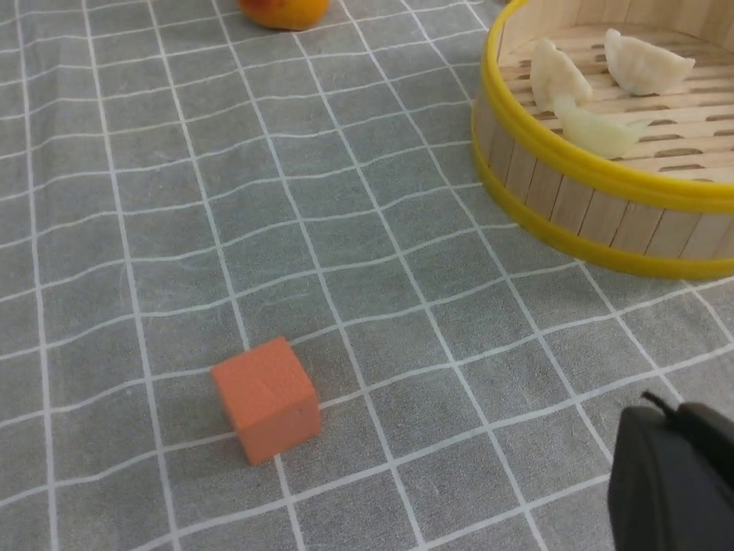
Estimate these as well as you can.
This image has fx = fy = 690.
how far away is the orange cube at (265,397) from the camera in this shot
Round it.
=> 12 in
Does the orange cube at (265,397) fit in 3 in of space side to side?
=> yes
